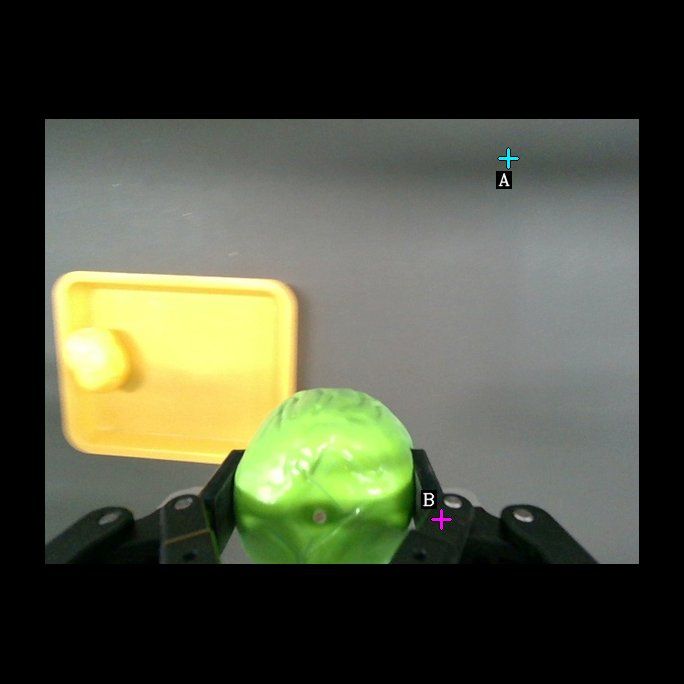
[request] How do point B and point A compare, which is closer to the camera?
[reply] point B
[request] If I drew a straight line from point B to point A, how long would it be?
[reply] approx. 48.2 cm
